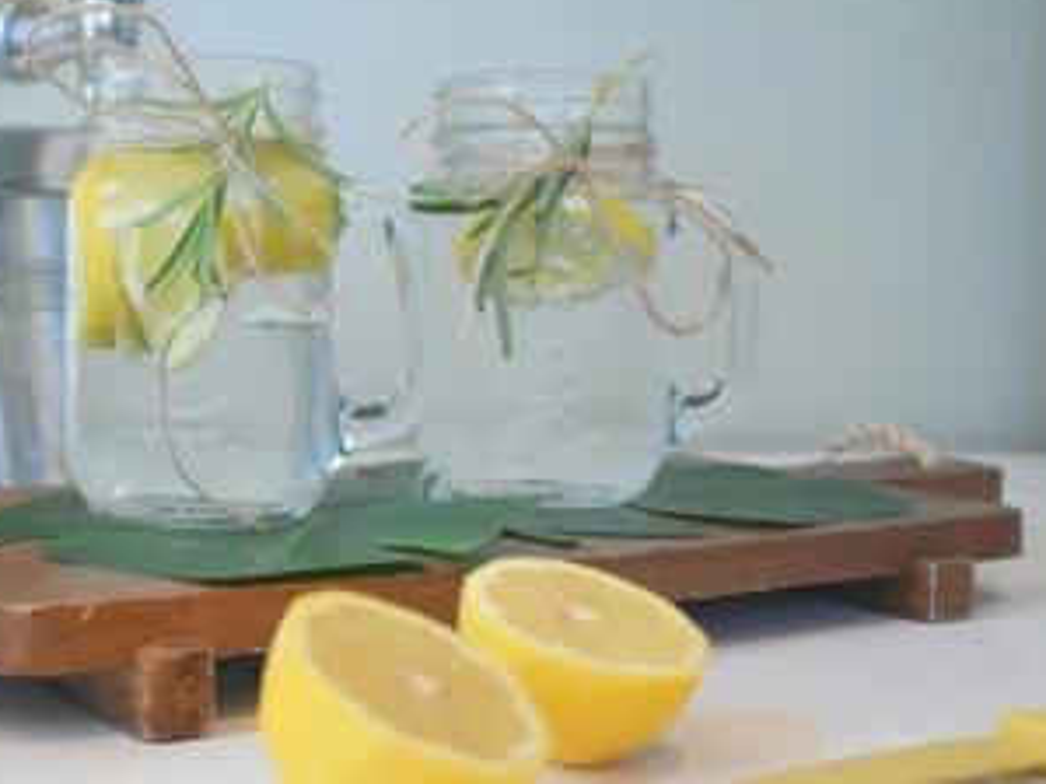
> need width of the glass mason jar with handle at pixel (215, 299)
Give it in mm.
103mm
> need width of the rosemary sprig at pixel (516, 211)
Give it in mm.
41mm
> Give me a length estimate for the rosemary sprig at pixel (516, 211). Give it in mm.
90mm
